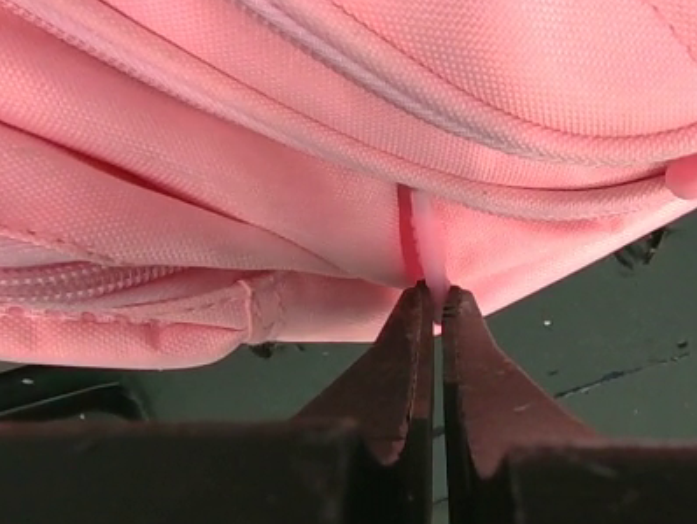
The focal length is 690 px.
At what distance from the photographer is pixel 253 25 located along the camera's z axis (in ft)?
0.328

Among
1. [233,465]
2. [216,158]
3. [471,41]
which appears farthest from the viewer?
[216,158]

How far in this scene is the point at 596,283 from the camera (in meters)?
0.215

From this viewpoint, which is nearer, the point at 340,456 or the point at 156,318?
the point at 340,456

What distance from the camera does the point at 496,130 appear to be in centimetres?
10.5

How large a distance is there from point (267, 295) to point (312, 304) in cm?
1.1

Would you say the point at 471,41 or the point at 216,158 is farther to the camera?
the point at 216,158

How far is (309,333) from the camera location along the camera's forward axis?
0.507ft

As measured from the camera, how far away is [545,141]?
0.349ft

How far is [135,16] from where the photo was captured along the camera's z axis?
101mm

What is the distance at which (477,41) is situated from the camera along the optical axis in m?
0.097

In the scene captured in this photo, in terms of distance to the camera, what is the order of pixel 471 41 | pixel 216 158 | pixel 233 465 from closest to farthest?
pixel 233 465, pixel 471 41, pixel 216 158

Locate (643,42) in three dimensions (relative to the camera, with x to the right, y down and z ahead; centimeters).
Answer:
(4.5, -3.3, 9.7)

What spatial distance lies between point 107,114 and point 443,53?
2.06 inches

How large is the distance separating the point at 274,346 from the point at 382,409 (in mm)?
120

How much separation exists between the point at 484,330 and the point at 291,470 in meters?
0.085

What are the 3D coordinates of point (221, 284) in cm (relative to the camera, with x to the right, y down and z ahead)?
(-2.4, 0.4, 13.6)

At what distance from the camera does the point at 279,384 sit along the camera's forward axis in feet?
0.680

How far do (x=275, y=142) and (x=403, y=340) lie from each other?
0.041 metres

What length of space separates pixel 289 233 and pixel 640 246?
0.442ft

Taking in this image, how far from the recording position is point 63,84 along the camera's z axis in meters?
0.105

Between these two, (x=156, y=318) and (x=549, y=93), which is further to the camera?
(x=156, y=318)

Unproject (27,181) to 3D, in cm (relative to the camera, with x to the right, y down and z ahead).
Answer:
(-4.9, -1.2, 11.0)
